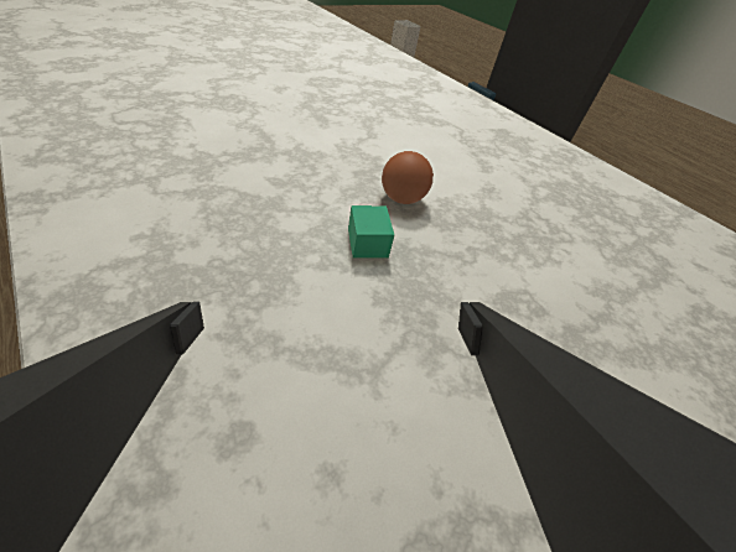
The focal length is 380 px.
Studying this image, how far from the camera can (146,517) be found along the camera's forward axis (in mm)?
149

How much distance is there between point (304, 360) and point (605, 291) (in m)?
0.228

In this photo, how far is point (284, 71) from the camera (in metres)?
0.508

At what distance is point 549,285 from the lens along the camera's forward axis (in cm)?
28.4

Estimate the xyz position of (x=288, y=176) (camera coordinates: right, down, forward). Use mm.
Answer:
(-71, -88, 334)

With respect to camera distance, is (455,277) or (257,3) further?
(257,3)

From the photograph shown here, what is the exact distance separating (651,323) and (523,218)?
12.4cm

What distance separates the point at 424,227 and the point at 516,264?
7.6cm

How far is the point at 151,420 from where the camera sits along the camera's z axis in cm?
17.5

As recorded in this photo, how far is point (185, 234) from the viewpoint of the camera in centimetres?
26.4

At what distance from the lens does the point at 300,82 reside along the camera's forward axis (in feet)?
1.603

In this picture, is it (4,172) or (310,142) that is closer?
(4,172)

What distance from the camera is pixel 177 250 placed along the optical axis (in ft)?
0.829

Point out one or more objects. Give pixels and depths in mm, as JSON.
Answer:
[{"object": "block", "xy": [371, 232], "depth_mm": 261}, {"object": "ball", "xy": [407, 177], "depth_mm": 298}]

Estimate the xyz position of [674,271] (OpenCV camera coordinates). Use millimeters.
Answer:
(247, -3, 318)

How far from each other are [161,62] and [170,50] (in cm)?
4.9

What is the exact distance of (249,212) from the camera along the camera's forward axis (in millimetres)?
292

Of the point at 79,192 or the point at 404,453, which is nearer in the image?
the point at 404,453
